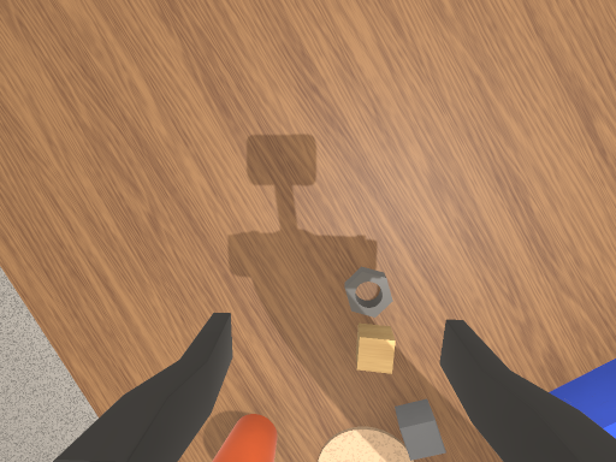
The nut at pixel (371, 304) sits 30.9 centimeters from the camera.
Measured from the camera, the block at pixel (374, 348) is 29.6 centimeters away.
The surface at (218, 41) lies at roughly 30.8 centimeters from the camera.
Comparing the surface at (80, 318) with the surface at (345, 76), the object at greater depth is the surface at (80, 318).
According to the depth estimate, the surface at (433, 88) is 29.3 centimeters from the camera.
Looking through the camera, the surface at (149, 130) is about 32.6 centimeters away.
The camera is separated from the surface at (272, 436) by 33.5 centimeters.
